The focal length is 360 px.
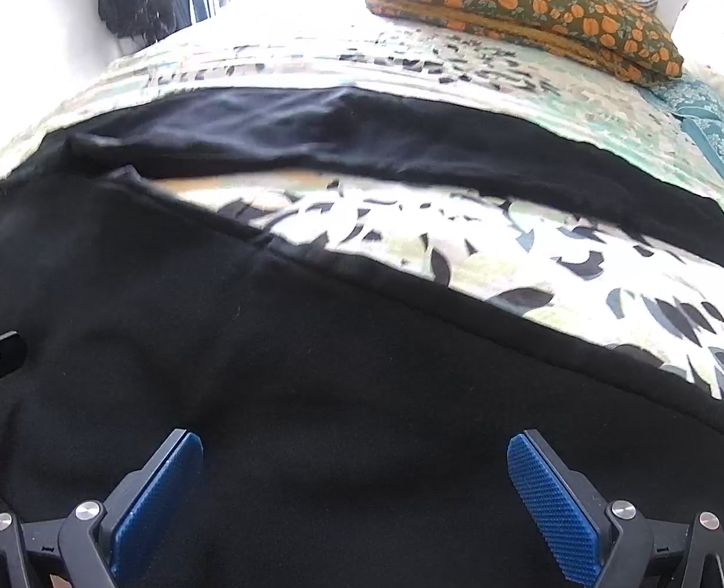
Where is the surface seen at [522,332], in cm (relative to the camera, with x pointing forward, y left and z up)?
(13.8, -6.6, -1.5)

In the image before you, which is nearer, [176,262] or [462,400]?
[462,400]

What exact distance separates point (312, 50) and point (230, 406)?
22.95 inches

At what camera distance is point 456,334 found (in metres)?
0.137

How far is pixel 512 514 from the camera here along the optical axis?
0.101 m

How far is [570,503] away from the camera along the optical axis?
0.066 metres

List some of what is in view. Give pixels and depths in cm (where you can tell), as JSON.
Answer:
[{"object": "folded orange-print blanket", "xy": [519, 2]}, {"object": "bed", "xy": [466, 236], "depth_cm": 19.9}]

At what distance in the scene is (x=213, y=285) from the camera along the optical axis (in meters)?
0.148

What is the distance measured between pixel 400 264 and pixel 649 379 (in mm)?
139

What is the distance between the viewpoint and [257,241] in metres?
0.162

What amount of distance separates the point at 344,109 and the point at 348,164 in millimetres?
91

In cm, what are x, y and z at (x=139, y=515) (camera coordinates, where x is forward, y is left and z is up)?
(6.1, 5.2, -5.0)

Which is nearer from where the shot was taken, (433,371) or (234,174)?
(433,371)

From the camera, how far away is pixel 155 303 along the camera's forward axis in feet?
0.474

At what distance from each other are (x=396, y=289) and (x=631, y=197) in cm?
29.1

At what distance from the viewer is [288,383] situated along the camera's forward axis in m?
0.125

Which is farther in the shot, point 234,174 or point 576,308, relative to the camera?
point 234,174

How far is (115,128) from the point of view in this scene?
0.896ft
